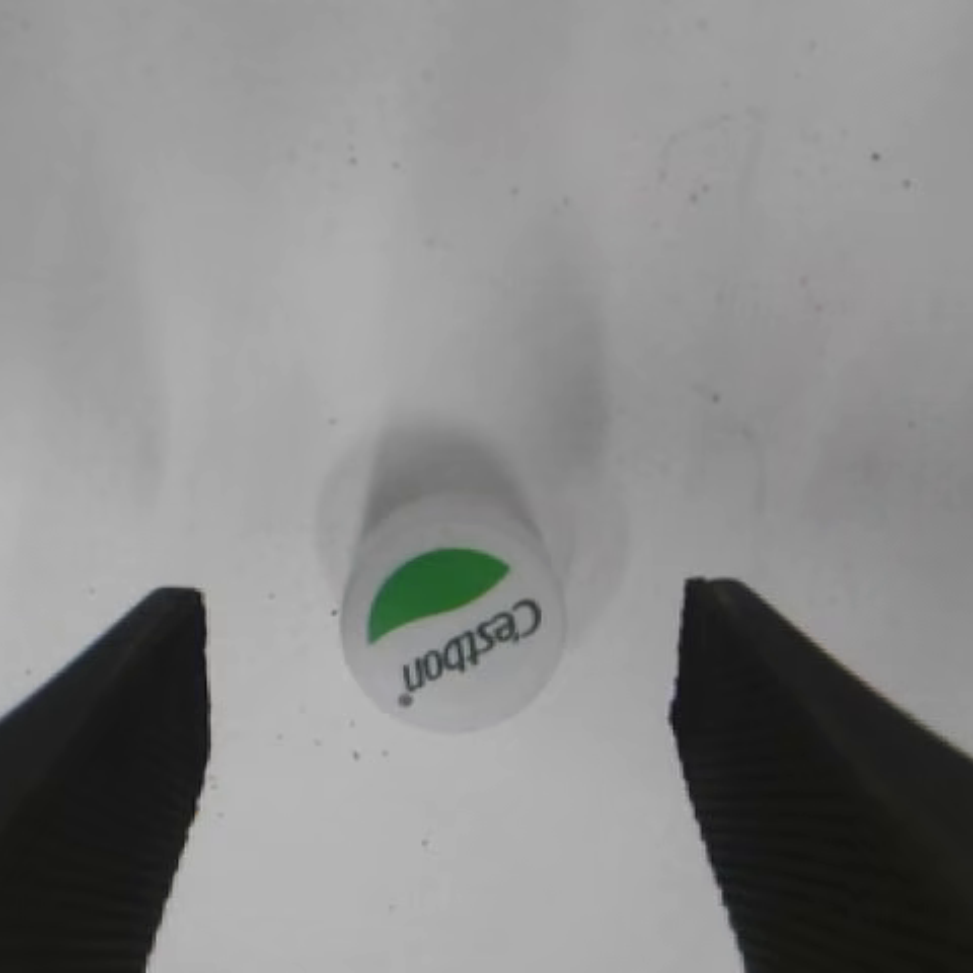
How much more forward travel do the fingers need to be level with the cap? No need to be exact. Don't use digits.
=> One centimetre
